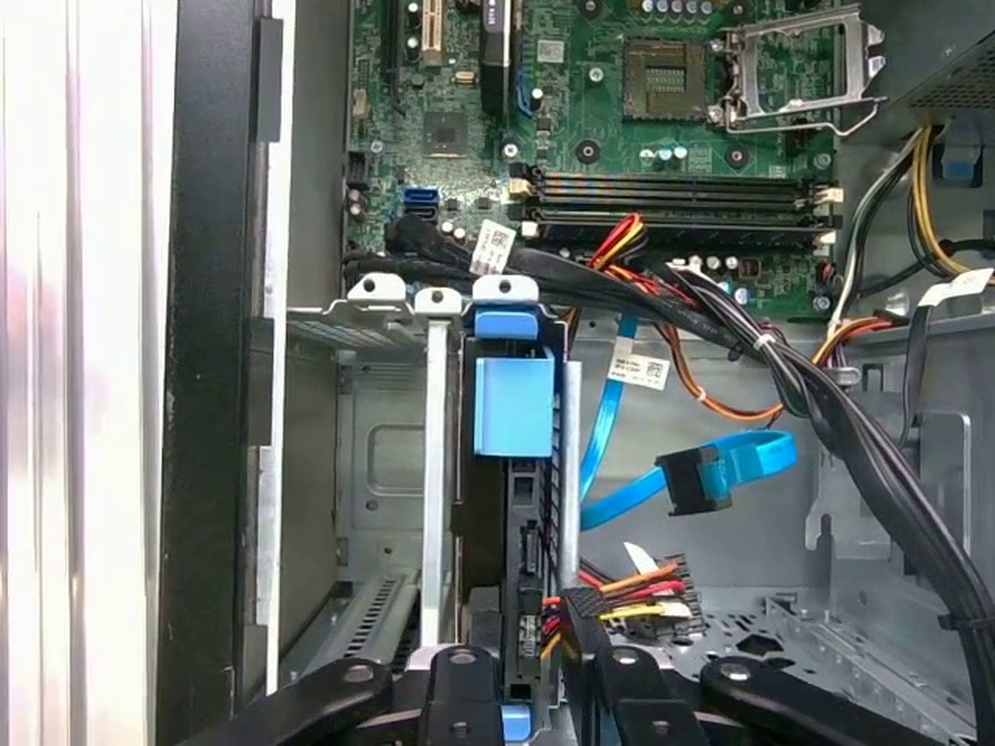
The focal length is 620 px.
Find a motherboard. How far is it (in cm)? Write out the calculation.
Position in the image: (544, 117)
Edges: (349, 159), (834, 159)
Size in pixels = 834 - 349 = 485 px
Actual size ≈ 24.0 cm
Depth = focal length * actual size / size in pixels = 620 * 24.0 / 485 = 30.7 cm
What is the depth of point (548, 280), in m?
0.234
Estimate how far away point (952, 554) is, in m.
0.192
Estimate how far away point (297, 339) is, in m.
0.237
